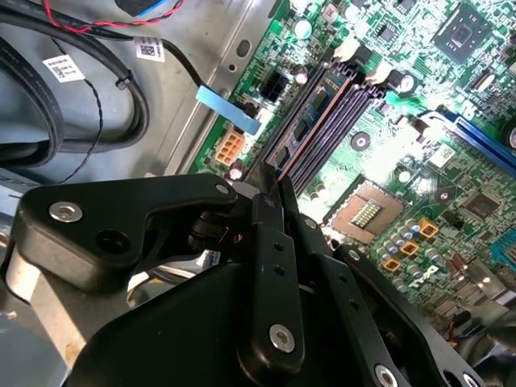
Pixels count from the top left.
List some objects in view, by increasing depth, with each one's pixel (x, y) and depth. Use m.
1. red wire: [85, 28], 0.137 m
2. blue cable tab: [205, 95], 0.160 m
3. black cable: [13, 155], 0.174 m
4. black cable: [139, 126], 0.189 m
5. green motherboard: [434, 214], 0.222 m
6. black cable: [157, 273], 0.239 m
7. red wire: [451, 339], 0.243 m

